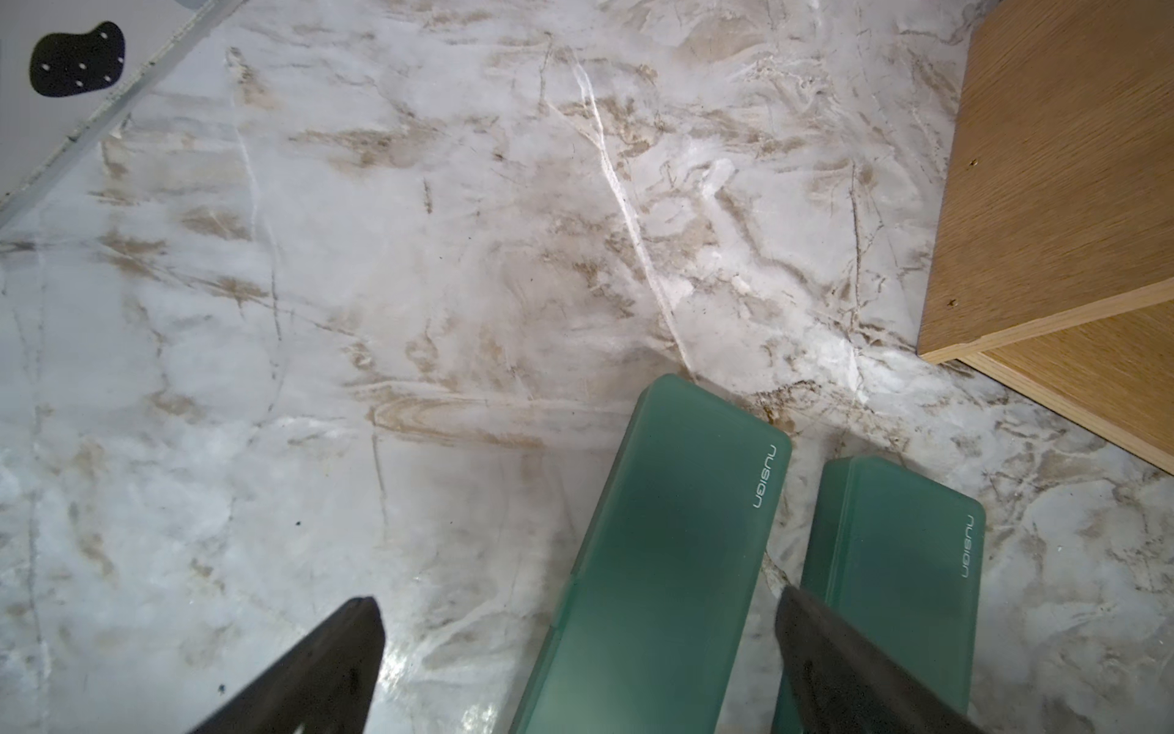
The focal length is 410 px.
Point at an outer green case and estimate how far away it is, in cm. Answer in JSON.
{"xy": [633, 663], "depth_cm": 15.1}
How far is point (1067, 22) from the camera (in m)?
0.231
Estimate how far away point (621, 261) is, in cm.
21.3
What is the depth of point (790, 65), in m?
0.261
